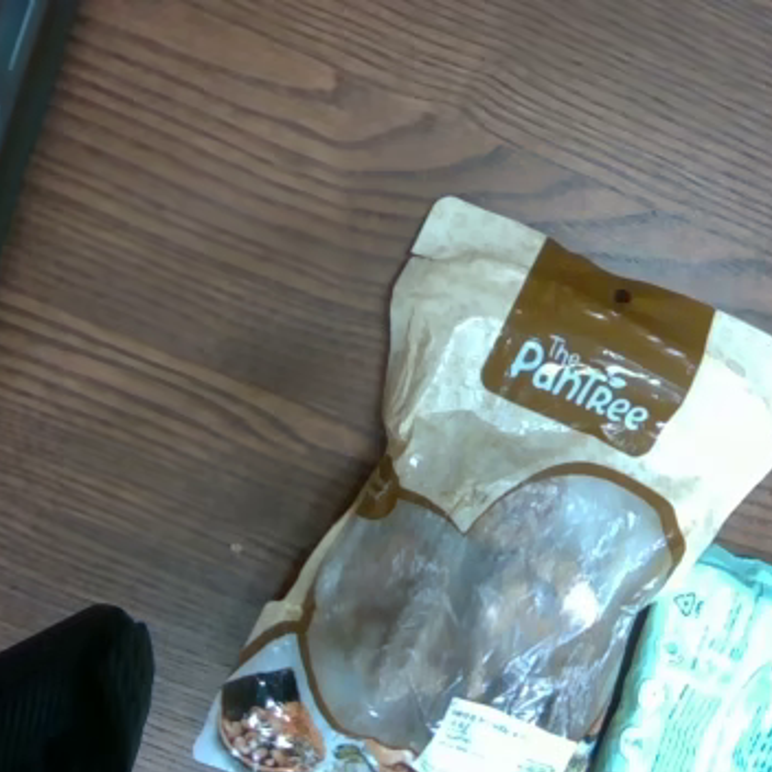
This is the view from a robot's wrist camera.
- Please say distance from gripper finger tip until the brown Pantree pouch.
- The fingertips are 16.4 cm from the brown Pantree pouch.
